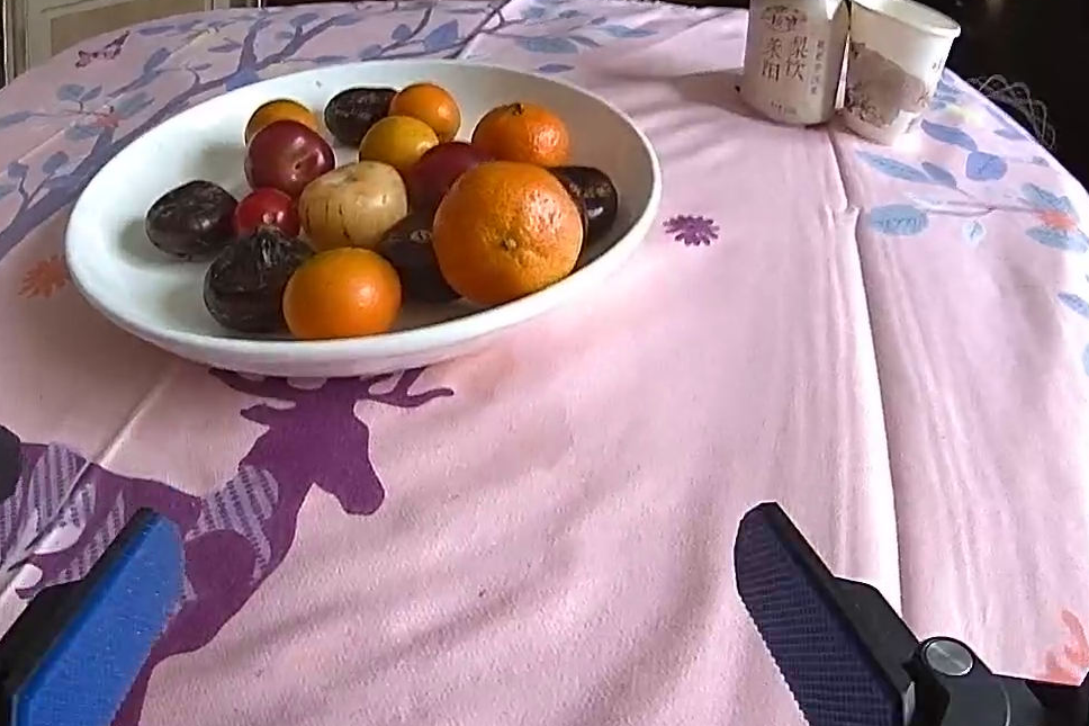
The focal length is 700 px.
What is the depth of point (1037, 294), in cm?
23.8
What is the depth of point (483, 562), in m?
0.182
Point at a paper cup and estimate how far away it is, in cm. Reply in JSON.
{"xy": [903, 41], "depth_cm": 31.6}
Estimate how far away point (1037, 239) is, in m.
0.267
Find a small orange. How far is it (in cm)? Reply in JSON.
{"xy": [341, 295], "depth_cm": 21.1}
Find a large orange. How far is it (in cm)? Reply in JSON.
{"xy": [510, 224], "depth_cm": 20.6}
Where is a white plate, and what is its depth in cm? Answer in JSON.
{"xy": [178, 152], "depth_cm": 34.0}
